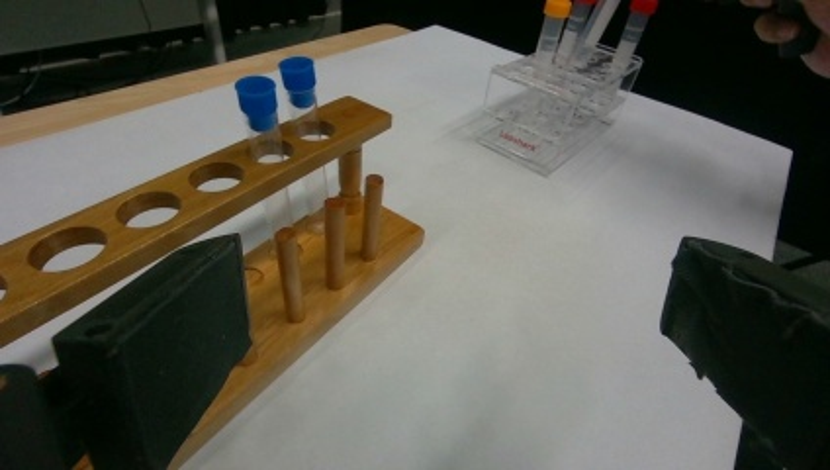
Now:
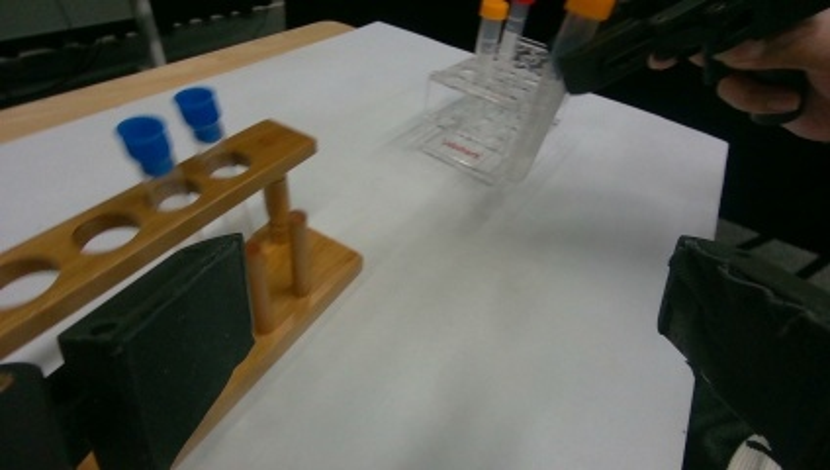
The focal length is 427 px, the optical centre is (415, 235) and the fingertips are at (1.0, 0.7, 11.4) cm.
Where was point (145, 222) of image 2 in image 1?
[247, 172]
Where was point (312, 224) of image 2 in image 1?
[385, 192]
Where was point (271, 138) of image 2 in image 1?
[352, 111]
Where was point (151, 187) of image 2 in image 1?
[254, 142]
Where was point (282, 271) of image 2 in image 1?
[352, 237]
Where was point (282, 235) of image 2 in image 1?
[353, 204]
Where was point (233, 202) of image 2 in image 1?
[317, 164]
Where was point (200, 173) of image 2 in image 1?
[292, 136]
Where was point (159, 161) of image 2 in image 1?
[264, 118]
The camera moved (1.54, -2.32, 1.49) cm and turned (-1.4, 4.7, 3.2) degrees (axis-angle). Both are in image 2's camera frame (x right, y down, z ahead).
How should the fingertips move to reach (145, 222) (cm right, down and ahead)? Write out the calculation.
Same point in image 1: (247, 172)
Lens distortion: small
Without the rotation = (247, 172) rotated by (1.4, -4.7, -3.2) degrees = (201, 170)
Disparity in x = 201 - 145 = 56 px
Pixels from centre = 201 - 415 = -214 px
Depth = (focal length * move right - pixels from centre * move ahead) / disparity = (427 * 1.54 - (-214) * 1.49) / 56 = (657.58 - (-318.86)) / 56 = 976.44 / 56 = 17.4 cm
Right of the camera = (x - centre x) * depth / focal length = (145 - 415) * 17.4 / 427 = -11.0 cm
Down from the camera = (y - centre y) * depth / focal length = (222 - 235) * 17.4 / 427 = -0.5 cm
From the fingertips = (right, down, depth) - fingertips = (-11.0, -0.5, 17.4) - (1.0, 0.7, 11.4) = (-12.0, -1.2, 6.0) cm
Between the fingers? no
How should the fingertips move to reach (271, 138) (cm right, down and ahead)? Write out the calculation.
Same point in image 1: (352, 111)
Lens distortion: small
Without the rotation = (352, 111) rotated by (1.4, -4.7, -3.2) degrees = (308, 102)
Disparity in x = 308 - 271 = 37 px
Pixels from centre = 308 - 415 = -107 px
Depth = (focal length * move right - pixels from centre * move ahead) / disparity = (427 * 1.54 - (-107) * 1.49) / 37 = (657.58 - (-159.43)) / 37 = 817.01 / 37 = 22.1 cm
Right of the camera = (x - centre x) * depth / focal length = (271 - 415) * 22.1 / 427 = -7.5 cm
Down from the camera = (y - centre y) * depth / focal length = (138 - 235) * 22.1 / 427 = -5.0 cm
From the fingertips = (right, down, depth) - fingertips = (-7.5, -5.0, 22.1) - (1.0, 0.7, 11.4) = (-8.5, -5.7, 10.7) cm
Between the fingers? no
